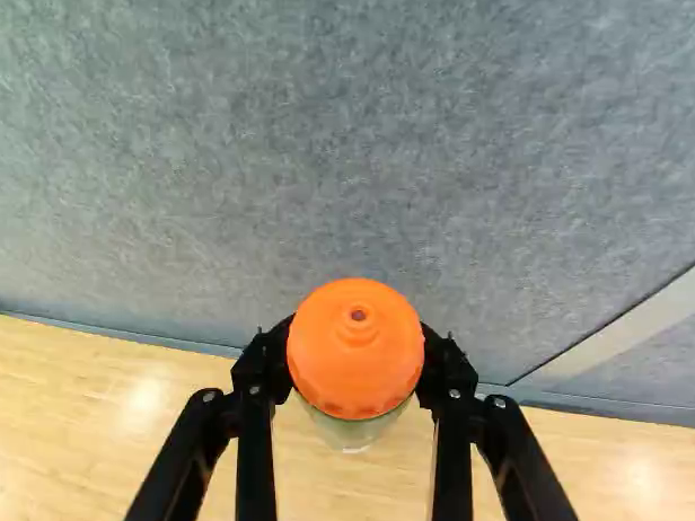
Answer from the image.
1. Which is nearer to the camera, would you say: the spot at (126,141) or the spot at (148,464)?
spot at (126,141)
2. Which is further into the scene, the spot at (172,204) or the spot at (349,182)?
spot at (172,204)
3. Estimate how far from the lens the spot at (569,290) is. Measure in meters.
0.178
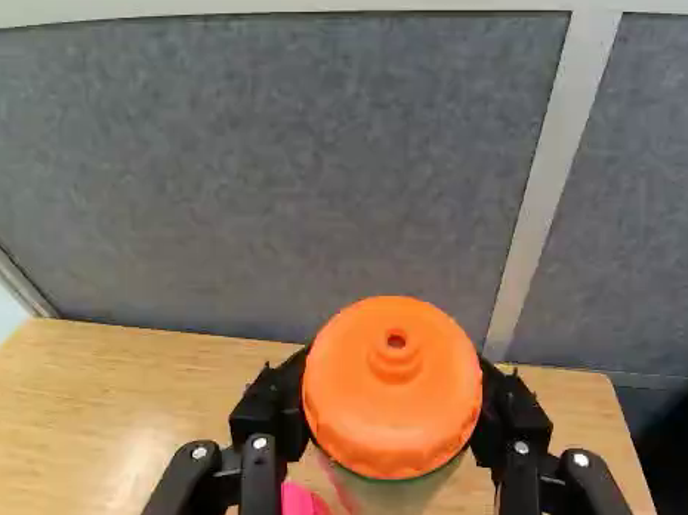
4. Which is nearer to the camera, would you say: the spot at (511,8) or the spot at (167,509)?
spot at (167,509)
5. Which is further into the scene, the spot at (574,107) or the spot at (225,144)?
spot at (225,144)
6. Estimate how far from the lens the spot at (144,422) is. Measure in meters.
0.542
